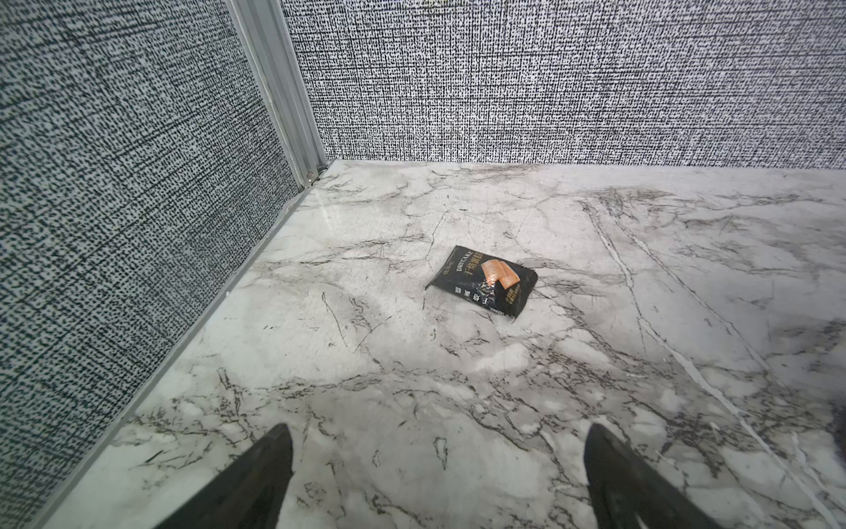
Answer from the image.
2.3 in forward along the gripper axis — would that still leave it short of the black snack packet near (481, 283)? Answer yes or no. yes
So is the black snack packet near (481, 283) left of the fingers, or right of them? right
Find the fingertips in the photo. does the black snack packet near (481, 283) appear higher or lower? higher
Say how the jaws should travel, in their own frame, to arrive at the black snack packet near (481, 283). 1.5 in right; 1.0 in down; 5.4 in forward
